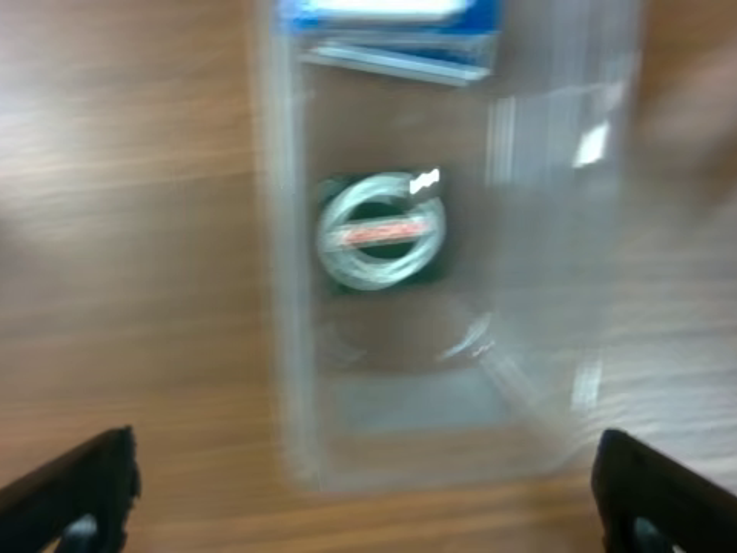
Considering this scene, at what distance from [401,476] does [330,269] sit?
0.485ft

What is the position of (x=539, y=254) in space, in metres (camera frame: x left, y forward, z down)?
(-0.104, 0.302, -0.013)

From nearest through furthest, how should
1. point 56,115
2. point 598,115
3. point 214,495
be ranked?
point 56,115
point 598,115
point 214,495

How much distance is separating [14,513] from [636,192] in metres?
0.324

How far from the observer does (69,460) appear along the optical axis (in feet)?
0.253

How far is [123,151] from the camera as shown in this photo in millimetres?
265

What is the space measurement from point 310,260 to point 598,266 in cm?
17.6

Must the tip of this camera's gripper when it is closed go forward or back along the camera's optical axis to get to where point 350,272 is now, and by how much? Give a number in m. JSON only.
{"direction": "forward", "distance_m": 0.197}

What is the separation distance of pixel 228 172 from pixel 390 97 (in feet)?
0.321

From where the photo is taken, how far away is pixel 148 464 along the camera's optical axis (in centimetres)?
30.7

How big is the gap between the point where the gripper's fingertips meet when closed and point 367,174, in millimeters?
206

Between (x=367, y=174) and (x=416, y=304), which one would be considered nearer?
(x=367, y=174)

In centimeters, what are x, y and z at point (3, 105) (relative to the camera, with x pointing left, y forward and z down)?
(18.7, 25.4, -8.8)

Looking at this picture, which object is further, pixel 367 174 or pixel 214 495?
pixel 214 495

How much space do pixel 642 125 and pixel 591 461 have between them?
8.74 inches

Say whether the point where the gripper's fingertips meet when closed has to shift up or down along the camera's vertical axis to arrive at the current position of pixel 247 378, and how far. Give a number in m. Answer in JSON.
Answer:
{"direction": "down", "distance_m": 0.028}

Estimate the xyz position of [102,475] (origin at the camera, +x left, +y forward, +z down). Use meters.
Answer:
(0.045, 0.084, 0.034)

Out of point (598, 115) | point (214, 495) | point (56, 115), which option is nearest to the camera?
point (56, 115)

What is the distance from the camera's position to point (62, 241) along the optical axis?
0.271 metres

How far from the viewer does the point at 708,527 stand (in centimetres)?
6.4

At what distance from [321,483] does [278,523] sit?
40 mm

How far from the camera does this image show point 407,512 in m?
0.335

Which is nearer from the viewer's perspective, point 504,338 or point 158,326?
point 158,326

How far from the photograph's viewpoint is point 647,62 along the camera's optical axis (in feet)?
0.925

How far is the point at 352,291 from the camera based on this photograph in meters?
0.295

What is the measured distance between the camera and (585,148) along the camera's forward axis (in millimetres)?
290

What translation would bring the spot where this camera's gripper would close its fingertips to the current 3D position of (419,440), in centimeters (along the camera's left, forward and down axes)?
(-3.4, 22.8, 7.2)
